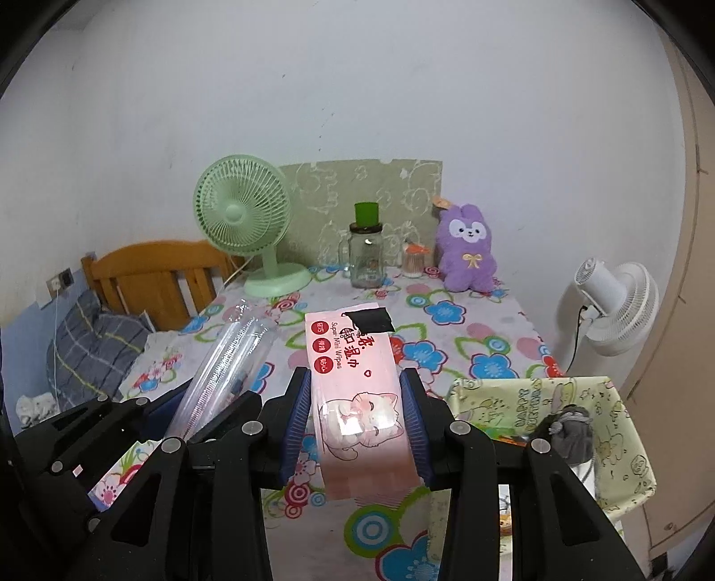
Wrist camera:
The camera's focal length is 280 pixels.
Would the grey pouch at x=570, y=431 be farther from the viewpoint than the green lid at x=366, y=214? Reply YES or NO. NO
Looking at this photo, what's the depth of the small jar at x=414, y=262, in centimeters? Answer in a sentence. In this image, the depth of the small jar at x=414, y=262 is roughly 64.1 cm.
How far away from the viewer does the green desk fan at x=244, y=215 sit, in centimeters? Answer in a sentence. The green desk fan at x=244, y=215 is at a depth of 47.4 cm.
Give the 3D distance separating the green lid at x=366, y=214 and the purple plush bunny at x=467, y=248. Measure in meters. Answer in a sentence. The distance from the green lid at x=366, y=214 to the purple plush bunny at x=467, y=248 is 0.234 m.
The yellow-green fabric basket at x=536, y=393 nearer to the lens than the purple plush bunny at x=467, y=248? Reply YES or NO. YES
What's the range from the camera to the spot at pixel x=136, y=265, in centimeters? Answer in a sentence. From the lens, the spot at pixel x=136, y=265 is about 79.1 cm away.
